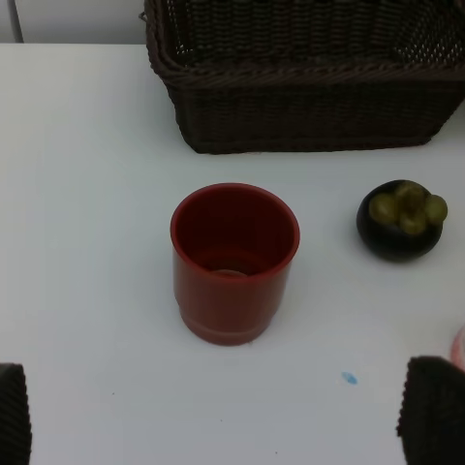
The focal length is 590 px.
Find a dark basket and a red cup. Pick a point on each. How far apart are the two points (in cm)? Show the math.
Dark basket: pixel (261, 75), depth ≈ 44.7 cm
Red cup: pixel (234, 232), depth ≈ 41.8 cm
Gap in the image plane ≈ 12.1 cm
Depth gap = 44.7 − 41.8 = 2.9 cm
Distance = √(gap in the image plane² + depth gap²) = √(12.1² + 2.9²) = 12.4 cm
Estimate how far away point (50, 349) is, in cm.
40.4
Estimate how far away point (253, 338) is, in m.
0.41
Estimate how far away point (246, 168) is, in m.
0.53
